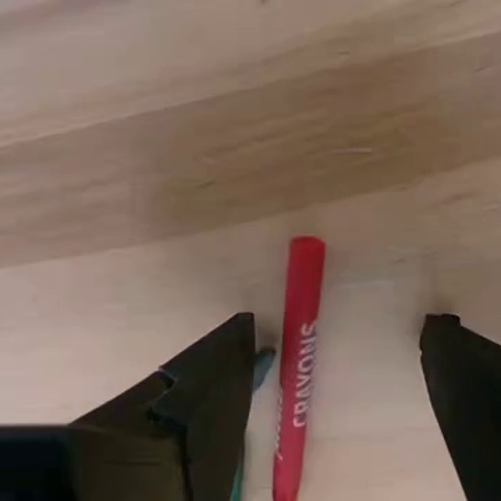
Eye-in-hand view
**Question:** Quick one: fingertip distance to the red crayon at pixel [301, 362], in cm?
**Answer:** 1.3 cm

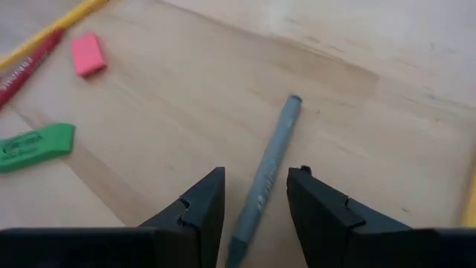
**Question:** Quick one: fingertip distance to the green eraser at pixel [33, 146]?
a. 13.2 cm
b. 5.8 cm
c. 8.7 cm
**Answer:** a

